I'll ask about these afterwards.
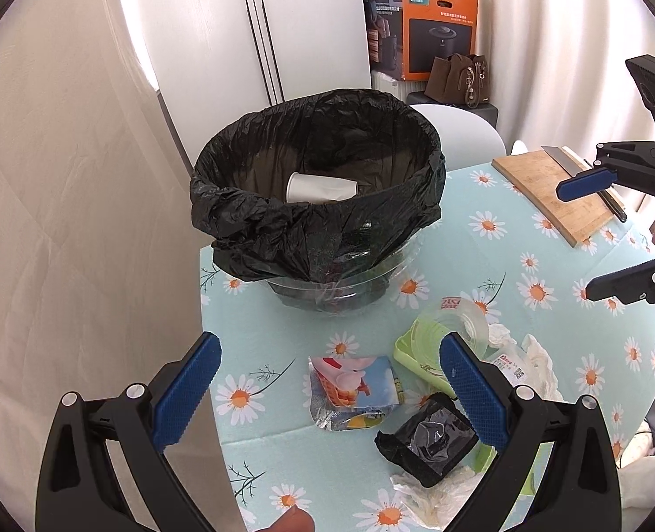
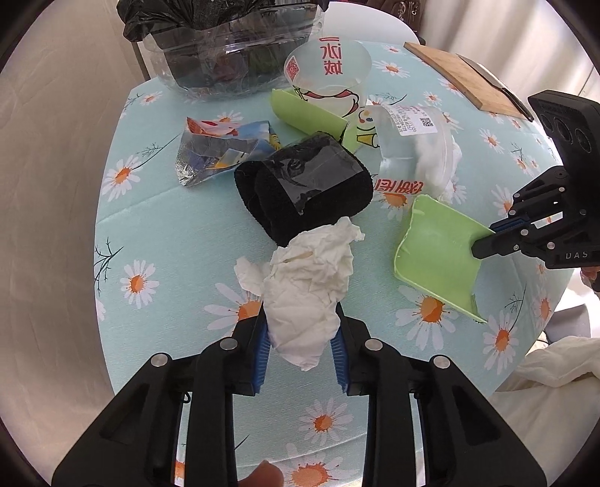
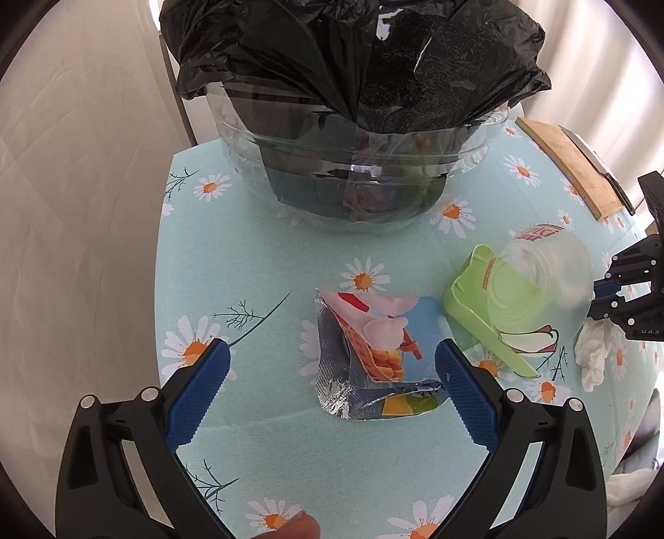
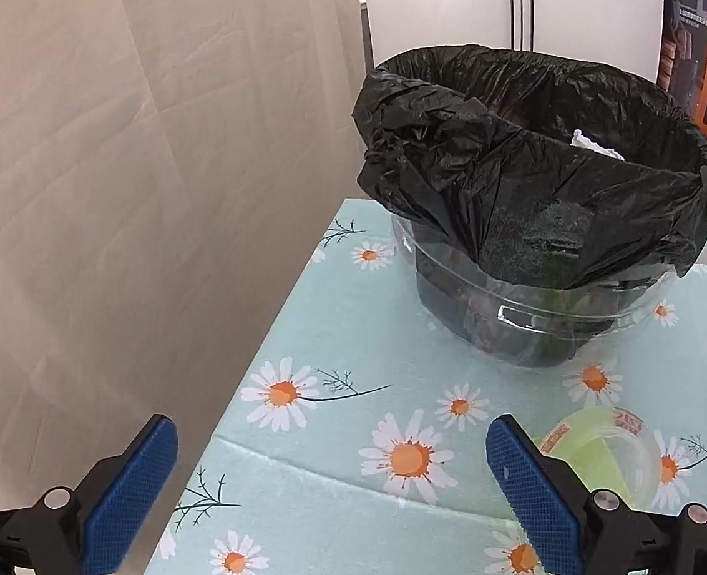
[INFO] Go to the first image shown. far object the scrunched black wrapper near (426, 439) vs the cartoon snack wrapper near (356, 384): The cartoon snack wrapper
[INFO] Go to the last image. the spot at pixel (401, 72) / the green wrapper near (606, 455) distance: 28.1 centimetres
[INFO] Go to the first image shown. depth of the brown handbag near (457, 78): 79.6 centimetres
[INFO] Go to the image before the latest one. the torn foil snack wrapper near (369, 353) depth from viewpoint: 12.5 centimetres
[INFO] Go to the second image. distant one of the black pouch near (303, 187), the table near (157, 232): The table
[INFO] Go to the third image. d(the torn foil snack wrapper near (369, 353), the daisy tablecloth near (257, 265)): 10.8 centimetres
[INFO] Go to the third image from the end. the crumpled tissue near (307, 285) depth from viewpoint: 9.4 centimetres
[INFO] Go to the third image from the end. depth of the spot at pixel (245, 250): 16.5 centimetres
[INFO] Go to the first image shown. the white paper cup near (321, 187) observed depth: 34.7 centimetres
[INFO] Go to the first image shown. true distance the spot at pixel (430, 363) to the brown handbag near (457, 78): 109.6 centimetres
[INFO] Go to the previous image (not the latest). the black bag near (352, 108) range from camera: 8.6 centimetres
